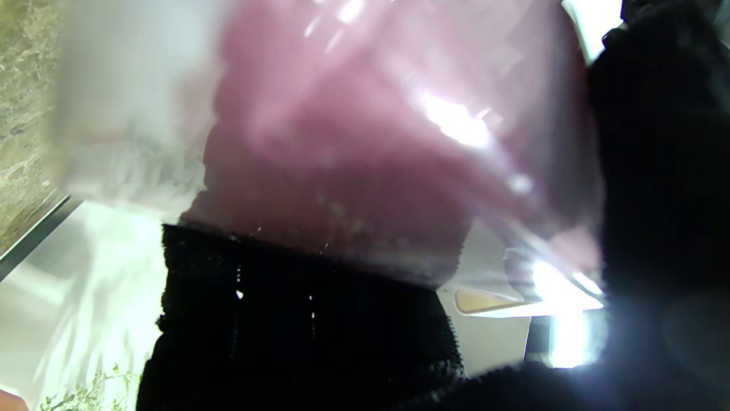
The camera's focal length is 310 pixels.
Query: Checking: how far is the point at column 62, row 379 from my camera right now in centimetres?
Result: 43.9
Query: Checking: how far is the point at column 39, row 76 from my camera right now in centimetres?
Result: 21.4
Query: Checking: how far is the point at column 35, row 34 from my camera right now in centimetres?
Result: 18.6
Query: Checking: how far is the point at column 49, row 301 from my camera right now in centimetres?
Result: 44.6
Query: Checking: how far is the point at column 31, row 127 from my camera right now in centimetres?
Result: 24.6
